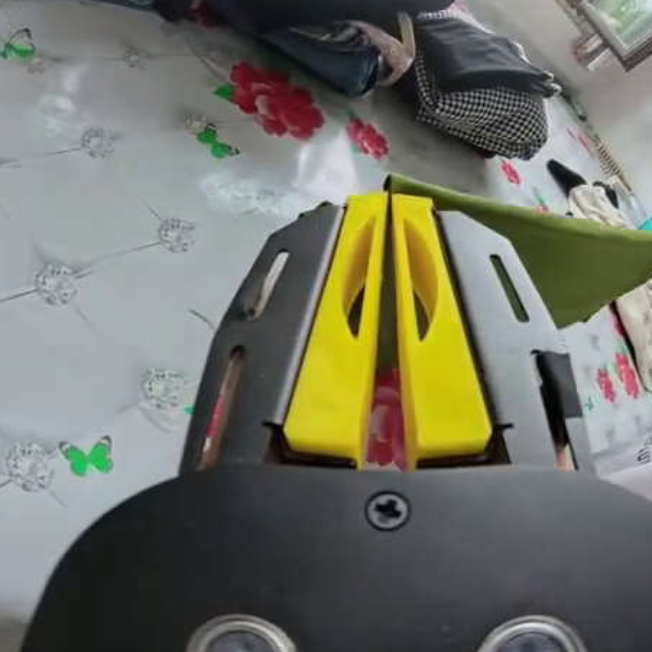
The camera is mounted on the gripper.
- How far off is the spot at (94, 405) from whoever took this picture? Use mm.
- About 323 mm
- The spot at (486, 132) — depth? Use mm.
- About 711 mm
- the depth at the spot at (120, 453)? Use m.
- About 0.321 m
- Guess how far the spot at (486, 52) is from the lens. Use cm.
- About 62.4 cm
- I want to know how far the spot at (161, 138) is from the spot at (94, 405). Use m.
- About 0.299 m
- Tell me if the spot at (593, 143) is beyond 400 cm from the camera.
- No
